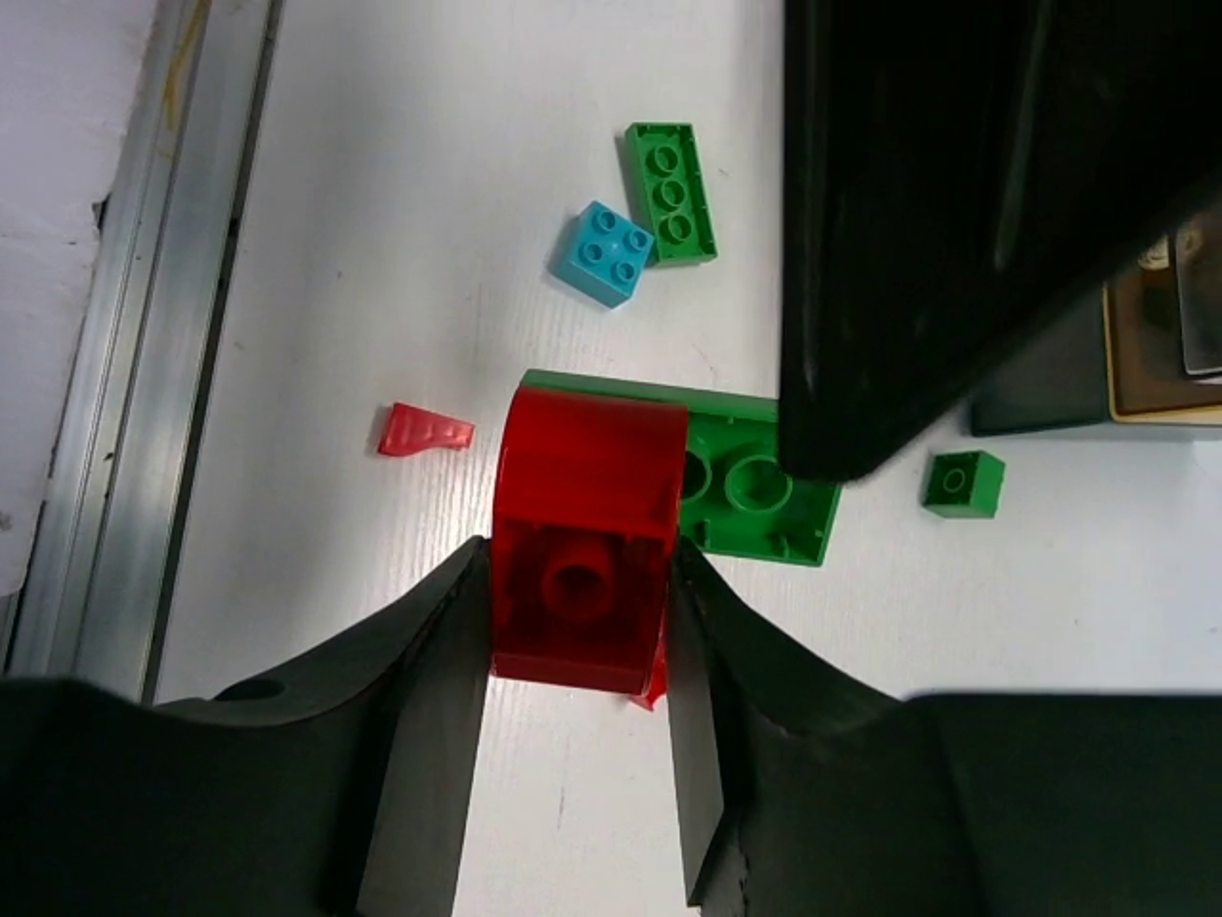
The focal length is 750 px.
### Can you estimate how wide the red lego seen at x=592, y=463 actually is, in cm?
3.1 cm

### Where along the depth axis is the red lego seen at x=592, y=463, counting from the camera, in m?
0.127 m

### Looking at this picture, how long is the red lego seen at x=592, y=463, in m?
0.054 m

